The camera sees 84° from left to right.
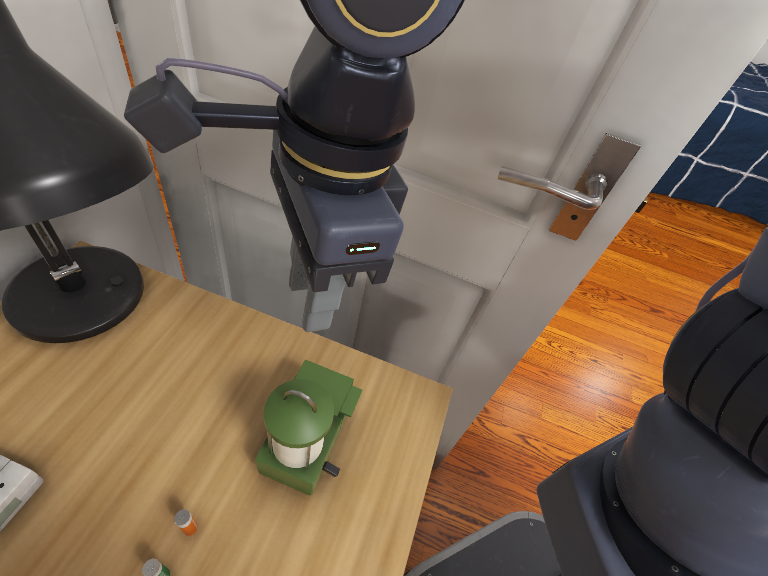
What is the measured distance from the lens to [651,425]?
0.358m

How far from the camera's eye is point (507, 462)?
1.345 metres

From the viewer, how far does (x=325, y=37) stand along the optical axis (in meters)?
0.172

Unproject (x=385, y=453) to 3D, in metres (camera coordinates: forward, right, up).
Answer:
(0.545, 0.002, -0.210)

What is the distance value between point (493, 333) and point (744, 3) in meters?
0.545

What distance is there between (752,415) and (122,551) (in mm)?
556

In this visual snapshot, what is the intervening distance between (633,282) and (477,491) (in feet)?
4.329

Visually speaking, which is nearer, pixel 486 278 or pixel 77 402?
pixel 77 402

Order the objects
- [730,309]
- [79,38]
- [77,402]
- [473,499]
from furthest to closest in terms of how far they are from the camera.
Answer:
[473,499]
[79,38]
[77,402]
[730,309]

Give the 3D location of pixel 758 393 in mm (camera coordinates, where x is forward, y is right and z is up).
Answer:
(268, 233, -66)

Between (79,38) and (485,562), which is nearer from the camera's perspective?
(79,38)

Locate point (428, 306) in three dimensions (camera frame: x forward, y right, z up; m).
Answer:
(0.816, 0.084, -0.035)

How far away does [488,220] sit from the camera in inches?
25.00

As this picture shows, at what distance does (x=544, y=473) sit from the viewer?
4.401 feet

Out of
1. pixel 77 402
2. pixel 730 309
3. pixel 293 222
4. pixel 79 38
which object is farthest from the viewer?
pixel 79 38

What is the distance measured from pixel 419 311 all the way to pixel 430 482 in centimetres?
68.5

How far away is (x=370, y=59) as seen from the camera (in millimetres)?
179

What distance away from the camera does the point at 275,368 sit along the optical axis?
59.6 centimetres

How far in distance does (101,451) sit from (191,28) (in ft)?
1.880

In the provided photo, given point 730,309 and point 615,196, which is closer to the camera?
point 730,309

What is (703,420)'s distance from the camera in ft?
1.029

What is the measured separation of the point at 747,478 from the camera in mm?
297

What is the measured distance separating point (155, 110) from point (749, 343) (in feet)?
1.201
